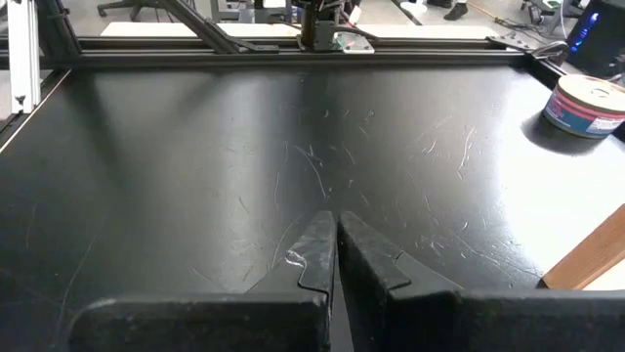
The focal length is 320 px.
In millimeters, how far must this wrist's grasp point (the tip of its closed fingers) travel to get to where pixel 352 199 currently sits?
188

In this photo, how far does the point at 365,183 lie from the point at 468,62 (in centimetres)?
35.8

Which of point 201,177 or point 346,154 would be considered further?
point 346,154

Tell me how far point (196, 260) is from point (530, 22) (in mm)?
4232

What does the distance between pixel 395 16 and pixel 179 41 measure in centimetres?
303.2

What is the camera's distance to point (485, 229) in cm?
27.8

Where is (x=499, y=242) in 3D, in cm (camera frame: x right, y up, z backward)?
(16.1, -6.0, -26.8)

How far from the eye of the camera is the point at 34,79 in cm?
37.6

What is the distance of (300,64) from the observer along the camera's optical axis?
48.6 centimetres

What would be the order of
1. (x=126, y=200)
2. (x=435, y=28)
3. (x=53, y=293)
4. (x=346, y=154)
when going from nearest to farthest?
(x=53, y=293) → (x=126, y=200) → (x=346, y=154) → (x=435, y=28)

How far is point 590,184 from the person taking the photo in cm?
32.9

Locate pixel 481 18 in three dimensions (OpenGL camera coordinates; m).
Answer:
(1.807, 1.630, -3.310)

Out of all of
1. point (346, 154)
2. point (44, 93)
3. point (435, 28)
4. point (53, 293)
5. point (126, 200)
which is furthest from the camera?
point (435, 28)

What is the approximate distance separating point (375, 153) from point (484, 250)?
14.2cm

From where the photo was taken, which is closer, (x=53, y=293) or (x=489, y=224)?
(x=53, y=293)

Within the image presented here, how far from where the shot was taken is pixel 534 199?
307mm

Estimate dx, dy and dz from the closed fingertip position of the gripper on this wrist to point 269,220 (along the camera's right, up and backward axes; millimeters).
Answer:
(-46, -22, -161)

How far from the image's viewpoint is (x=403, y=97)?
435 millimetres

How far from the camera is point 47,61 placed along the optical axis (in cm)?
42.1

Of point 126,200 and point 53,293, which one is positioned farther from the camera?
point 126,200

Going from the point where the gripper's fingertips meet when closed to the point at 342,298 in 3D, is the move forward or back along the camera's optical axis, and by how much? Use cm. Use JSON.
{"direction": "forward", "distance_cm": 11.5}

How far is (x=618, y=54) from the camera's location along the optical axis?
7.525ft

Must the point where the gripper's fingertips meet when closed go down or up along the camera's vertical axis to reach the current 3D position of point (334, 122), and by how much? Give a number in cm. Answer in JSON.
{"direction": "up", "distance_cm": 7.9}

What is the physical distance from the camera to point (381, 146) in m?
0.355

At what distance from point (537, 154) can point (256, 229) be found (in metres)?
0.327

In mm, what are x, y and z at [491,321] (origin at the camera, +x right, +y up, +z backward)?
(20, -16, -34)

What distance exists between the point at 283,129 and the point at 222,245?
164 mm
